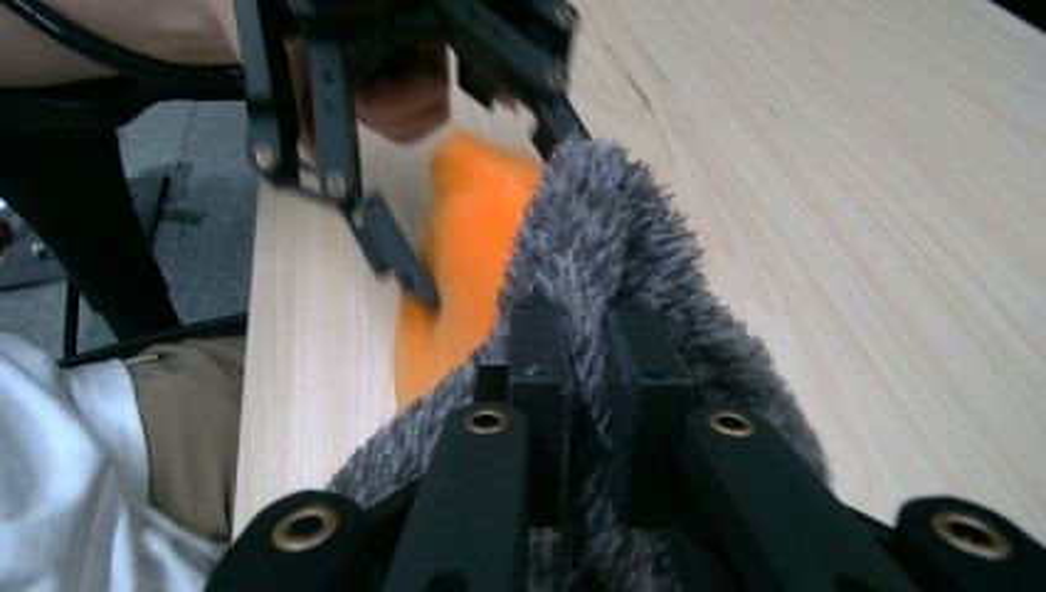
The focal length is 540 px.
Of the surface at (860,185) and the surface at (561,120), the surface at (860,185) is lower.
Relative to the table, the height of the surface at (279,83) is 133 mm.
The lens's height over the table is 221 mm.
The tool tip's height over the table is 127 mm.
